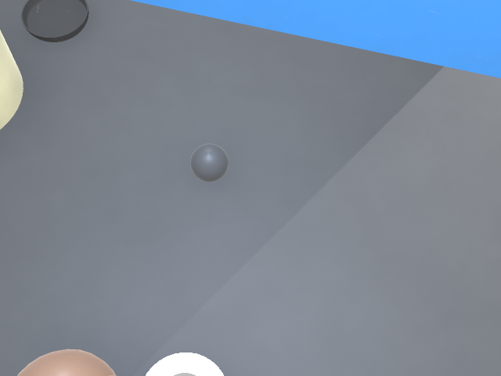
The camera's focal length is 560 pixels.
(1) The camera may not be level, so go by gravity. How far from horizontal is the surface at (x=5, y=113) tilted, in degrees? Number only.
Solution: 86
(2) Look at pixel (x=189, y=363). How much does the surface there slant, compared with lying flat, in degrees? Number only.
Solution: 0
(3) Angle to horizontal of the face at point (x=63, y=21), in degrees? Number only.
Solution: 0
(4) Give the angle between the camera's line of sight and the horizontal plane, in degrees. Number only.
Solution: 64
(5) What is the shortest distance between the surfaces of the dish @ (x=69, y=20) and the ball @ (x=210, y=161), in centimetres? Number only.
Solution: 16.4
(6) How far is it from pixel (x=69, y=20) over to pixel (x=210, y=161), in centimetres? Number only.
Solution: 20.4
